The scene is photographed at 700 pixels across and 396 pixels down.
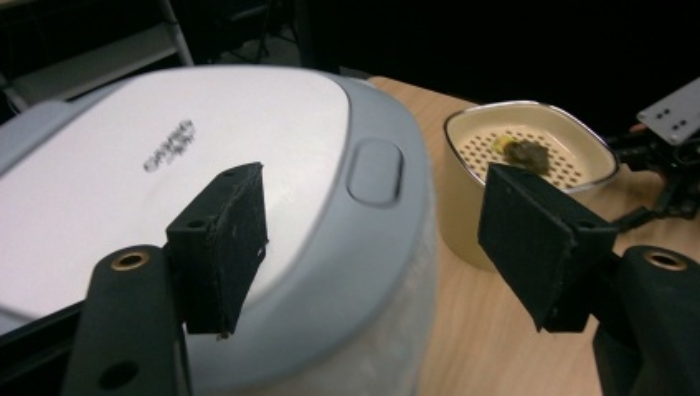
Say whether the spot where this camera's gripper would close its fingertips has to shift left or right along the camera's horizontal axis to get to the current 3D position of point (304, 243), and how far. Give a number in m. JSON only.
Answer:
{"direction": "left", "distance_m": 0.026}

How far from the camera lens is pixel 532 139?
1.287ft

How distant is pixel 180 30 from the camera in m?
1.983

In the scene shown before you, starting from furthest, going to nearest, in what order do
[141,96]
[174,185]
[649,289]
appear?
[141,96] > [174,185] > [649,289]

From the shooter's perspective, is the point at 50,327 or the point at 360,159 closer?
the point at 50,327

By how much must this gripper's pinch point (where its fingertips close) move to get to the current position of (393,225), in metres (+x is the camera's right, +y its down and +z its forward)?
(0.006, 0.008, 0.020)

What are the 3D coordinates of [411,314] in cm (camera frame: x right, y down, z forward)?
(2.5, 4.7, 14.5)

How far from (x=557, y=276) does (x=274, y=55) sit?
8.013ft

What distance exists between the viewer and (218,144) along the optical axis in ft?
0.544

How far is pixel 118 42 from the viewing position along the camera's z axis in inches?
67.09

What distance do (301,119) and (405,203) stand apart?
69 mm

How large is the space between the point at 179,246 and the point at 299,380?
0.193 feet

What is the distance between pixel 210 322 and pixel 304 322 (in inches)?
1.41

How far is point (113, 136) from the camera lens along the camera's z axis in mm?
174

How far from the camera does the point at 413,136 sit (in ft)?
0.563

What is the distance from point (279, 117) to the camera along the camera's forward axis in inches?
6.94

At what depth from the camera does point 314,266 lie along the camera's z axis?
0.387ft

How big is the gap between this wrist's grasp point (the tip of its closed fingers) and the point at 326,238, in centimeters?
2.6

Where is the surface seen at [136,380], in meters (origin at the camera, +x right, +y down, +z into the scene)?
(-0.028, 0.024, 0.047)

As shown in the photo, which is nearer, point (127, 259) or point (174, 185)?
point (127, 259)

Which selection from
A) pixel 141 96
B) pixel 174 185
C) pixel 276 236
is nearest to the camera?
pixel 276 236

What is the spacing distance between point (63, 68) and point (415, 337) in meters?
2.029

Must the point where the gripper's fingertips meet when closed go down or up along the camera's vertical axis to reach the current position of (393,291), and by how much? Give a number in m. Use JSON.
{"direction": "down", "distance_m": 0.029}

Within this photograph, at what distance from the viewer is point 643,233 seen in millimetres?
419

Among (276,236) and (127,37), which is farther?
(127,37)

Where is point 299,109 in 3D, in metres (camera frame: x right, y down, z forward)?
(-0.025, -0.044, 0.180)

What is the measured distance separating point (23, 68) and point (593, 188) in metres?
2.119
